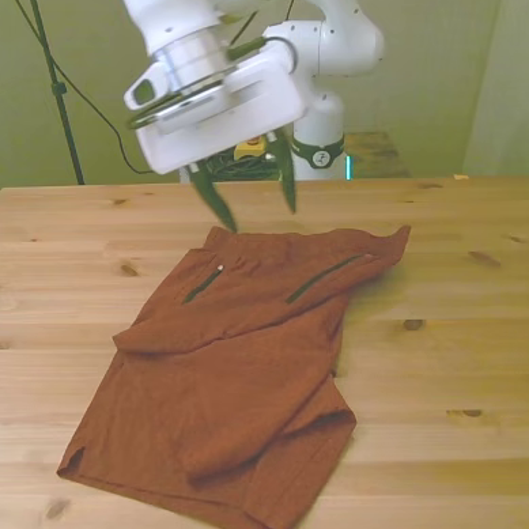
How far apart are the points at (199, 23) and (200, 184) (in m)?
0.18
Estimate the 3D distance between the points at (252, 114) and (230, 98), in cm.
3.0
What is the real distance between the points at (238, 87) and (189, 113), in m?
0.07
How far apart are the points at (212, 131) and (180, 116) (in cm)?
4.3
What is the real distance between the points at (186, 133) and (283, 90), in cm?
12.3
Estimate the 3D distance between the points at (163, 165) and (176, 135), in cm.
4.1
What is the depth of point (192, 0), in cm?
55.5
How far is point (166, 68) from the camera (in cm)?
57.0
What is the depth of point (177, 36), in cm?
55.3
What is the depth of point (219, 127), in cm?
60.0
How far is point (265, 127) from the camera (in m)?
0.59
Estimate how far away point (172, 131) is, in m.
0.62
